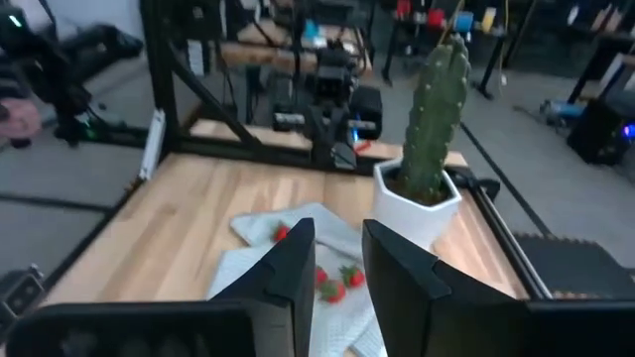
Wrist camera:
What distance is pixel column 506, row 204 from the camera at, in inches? 87 inches
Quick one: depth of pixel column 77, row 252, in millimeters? 501 millimeters
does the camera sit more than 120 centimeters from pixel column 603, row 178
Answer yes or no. yes
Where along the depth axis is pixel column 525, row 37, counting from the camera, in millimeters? 4318 millimeters
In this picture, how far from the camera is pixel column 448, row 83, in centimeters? 40 centimeters
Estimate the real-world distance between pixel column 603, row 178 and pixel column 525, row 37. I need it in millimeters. 2562 millimeters
